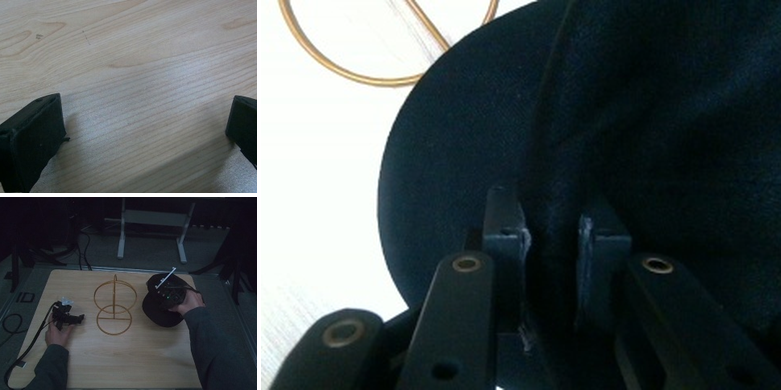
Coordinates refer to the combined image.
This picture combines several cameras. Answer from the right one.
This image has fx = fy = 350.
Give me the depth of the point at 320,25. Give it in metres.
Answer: 0.248 m.
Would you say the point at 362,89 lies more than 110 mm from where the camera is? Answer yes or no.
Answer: Yes
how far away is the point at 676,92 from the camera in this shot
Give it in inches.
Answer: Close to 4.4 in.
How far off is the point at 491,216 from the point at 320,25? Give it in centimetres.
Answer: My estimate is 24.9 cm.
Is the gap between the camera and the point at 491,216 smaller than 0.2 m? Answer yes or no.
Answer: Yes
